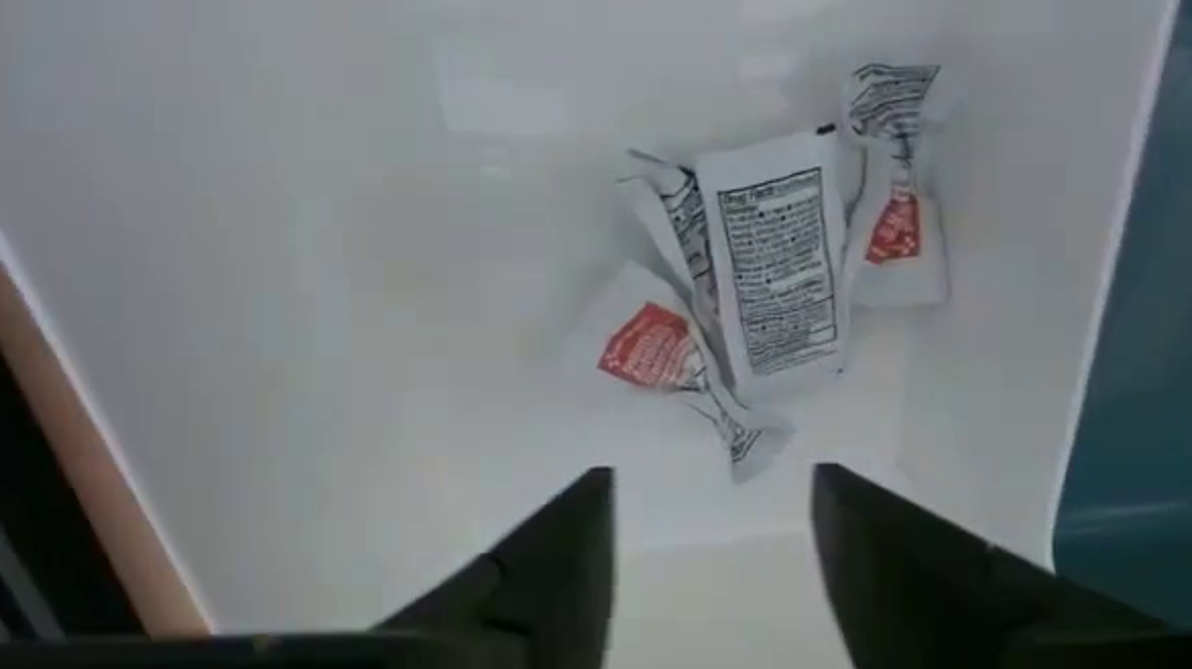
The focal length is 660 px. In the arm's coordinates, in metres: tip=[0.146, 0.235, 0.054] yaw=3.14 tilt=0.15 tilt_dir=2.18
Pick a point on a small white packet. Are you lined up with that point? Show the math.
Small white packet: at (635, 344)
Where the gripper would land: (675, 363)
Gap right in the picture ≈ -0.009 m
Gap up in the picture ≈ 0.005 m
Picture right, in the arm's axes = (cos(yaw), sin(yaw)) = (cos(3.14), sin(3.14)) = (-1.000, 0.002)
Picture up, in the arm's axes = (-sin(yaw), cos(yaw)) = (-0.002, -1.000)
Move = gap right × picture right + gap up × picture up = -0.009 × (-1.000, 0.002) + 0.005 × (-0.002, -1.000) = (0.009, -0.005) m
Target = tip + move = (0.146, 0.235) + (0.009, -0.005) = (0.155, 0.230) m
Length of the move = √(0.009² + (-0.005)²) = 0.010 m
Lined up (within 0.02 m)? 0.010 < 0.02, so yes
